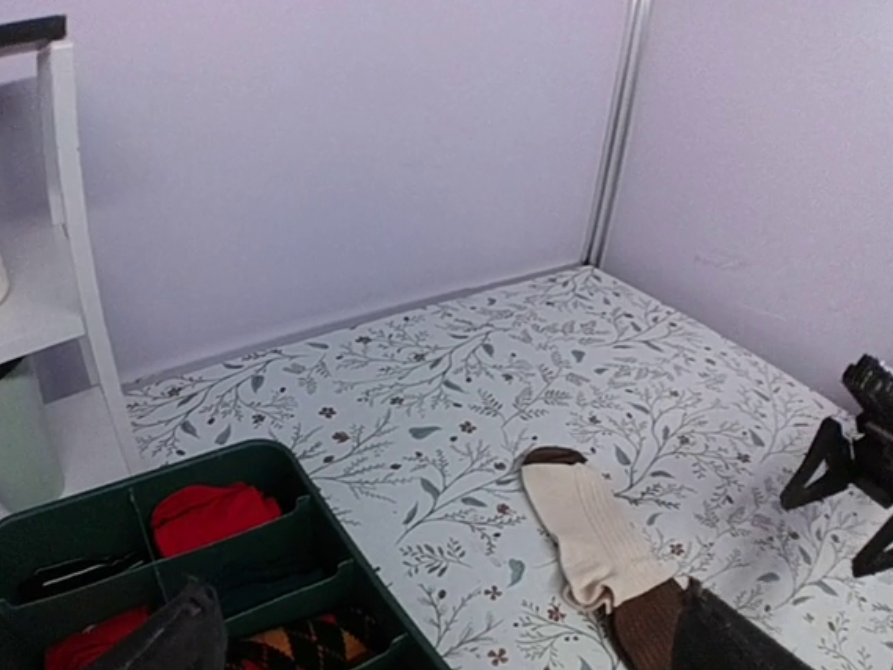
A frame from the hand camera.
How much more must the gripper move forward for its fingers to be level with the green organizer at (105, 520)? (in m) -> 0.163 metres
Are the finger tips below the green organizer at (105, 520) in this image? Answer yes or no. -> yes
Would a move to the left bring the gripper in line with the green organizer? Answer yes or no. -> yes
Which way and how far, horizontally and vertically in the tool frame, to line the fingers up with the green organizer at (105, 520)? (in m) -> left 0.232 metres, down 0.146 metres
